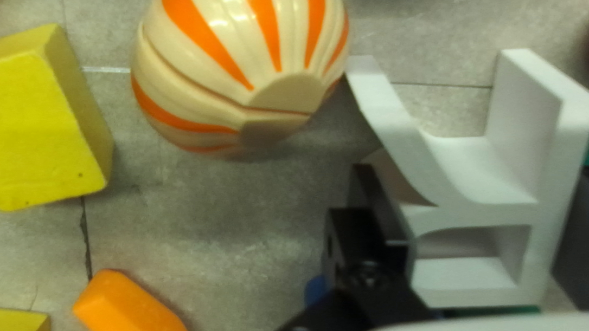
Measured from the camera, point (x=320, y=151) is 19.1 centimeters away.
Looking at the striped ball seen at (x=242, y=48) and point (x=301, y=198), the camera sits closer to the striped ball seen at (x=242, y=48).
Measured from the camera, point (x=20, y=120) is 14.1 centimeters away.
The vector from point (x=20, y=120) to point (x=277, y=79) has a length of 6.6 centimeters.
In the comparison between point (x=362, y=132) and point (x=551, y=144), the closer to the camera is point (x=551, y=144).
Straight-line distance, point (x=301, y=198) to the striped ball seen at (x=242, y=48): 8.4 centimeters.
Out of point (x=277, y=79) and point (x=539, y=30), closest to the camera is point (x=277, y=79).
